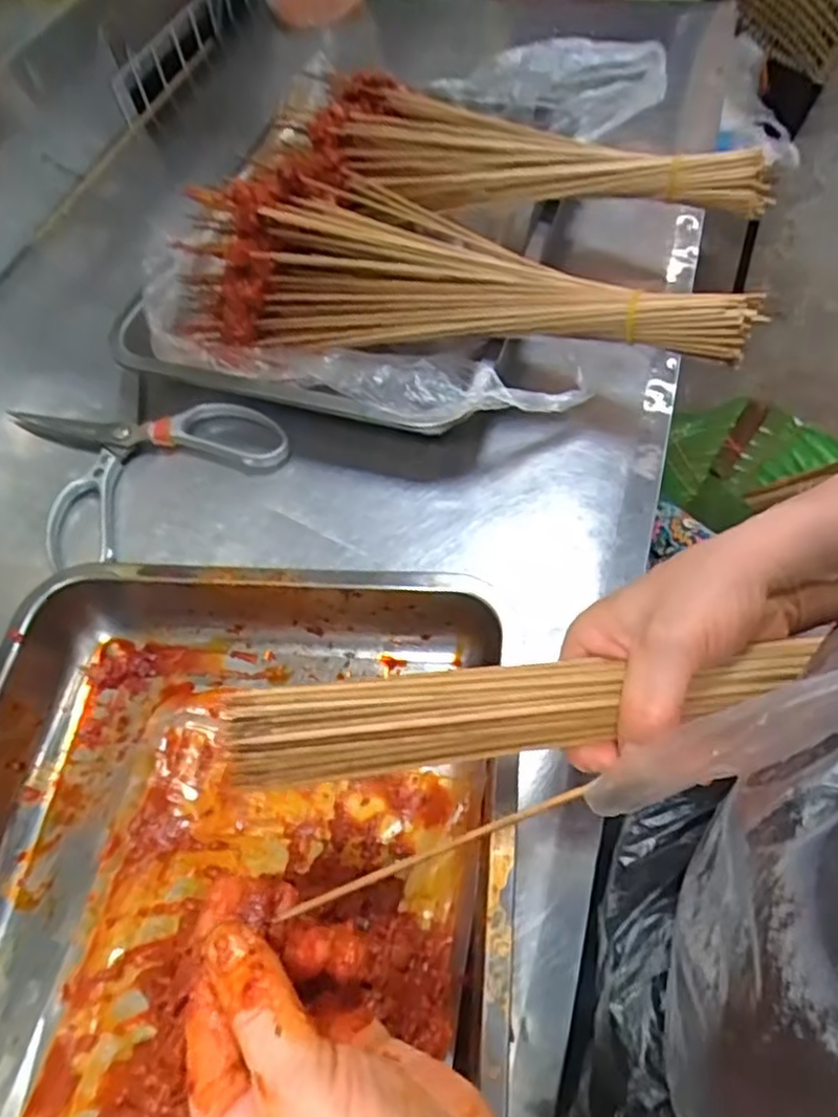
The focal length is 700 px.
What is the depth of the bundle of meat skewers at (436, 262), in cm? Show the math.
Opposite edges: (188, 288), (762, 299)
Real size ≈ 41.1 cm
Size in pixels = √((762 - 188)² + (299 - 288)²) = 574 px
Distance = focal length · real size / size in pixels = 700 · 41.1 / 574 = 50.1 cm
